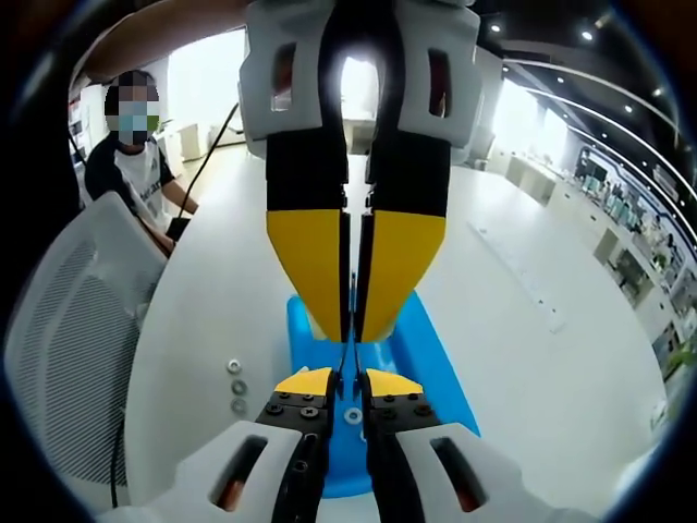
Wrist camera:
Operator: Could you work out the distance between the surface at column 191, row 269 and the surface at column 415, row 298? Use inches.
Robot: 11.9 in
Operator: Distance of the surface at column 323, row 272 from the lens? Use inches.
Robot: 2.6 in
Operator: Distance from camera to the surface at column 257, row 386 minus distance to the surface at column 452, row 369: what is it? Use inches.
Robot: 1.0 in
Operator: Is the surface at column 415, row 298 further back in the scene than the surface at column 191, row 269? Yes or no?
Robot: no
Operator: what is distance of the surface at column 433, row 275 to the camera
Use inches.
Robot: 12.4 in
